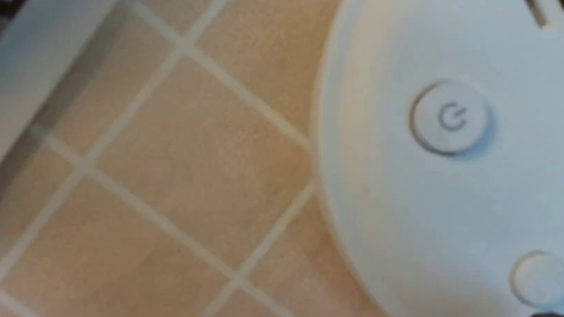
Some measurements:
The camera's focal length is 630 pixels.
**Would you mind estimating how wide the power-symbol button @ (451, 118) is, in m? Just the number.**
0.016

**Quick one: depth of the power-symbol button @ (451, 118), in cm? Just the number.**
12.8

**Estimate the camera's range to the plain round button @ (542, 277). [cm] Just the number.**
13.4

